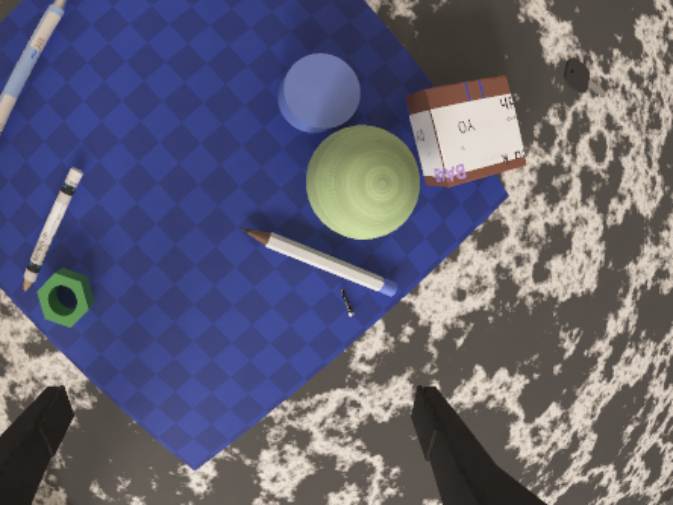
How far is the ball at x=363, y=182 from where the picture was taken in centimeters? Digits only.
23.3
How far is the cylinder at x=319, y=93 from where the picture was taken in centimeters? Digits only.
25.5
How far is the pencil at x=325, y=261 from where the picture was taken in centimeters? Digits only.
29.4
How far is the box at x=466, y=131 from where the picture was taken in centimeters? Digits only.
27.5
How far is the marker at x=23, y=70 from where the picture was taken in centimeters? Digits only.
22.3
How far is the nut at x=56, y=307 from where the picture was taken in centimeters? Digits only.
25.5
